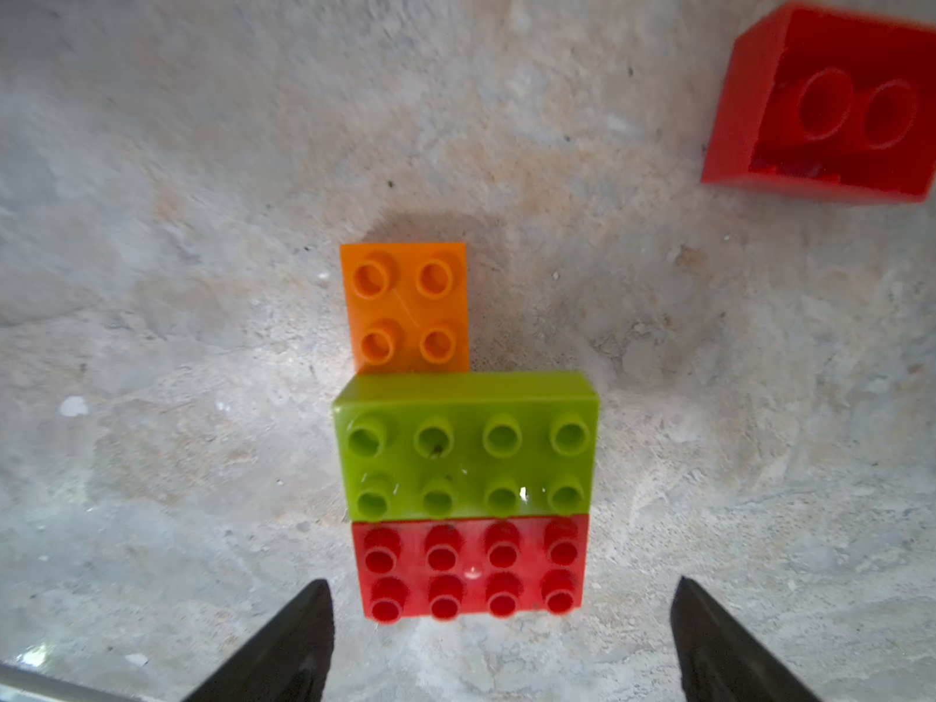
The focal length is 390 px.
| the orange brick near 405,303 horizontal side vs hand | Left. |
| the lime brick near 465,450 relative to gripper | Left 8mm; up 28mm; forward 16mm. |
| the upturned red brick near 839,103 distance from viewpoint | 92mm. |
| the upturned red brick near 839,103 alignment move from the tool axis | Right 79mm; up 99mm. |
